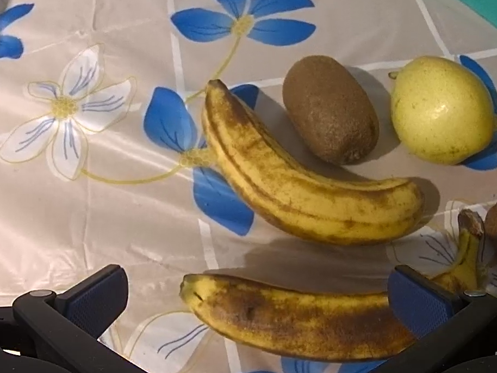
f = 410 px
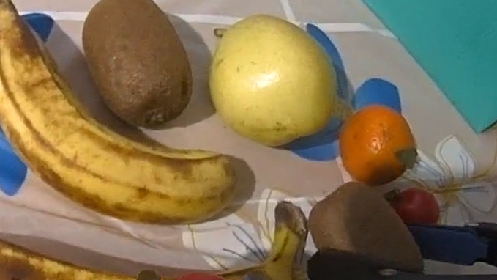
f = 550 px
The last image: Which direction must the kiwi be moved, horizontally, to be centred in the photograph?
right
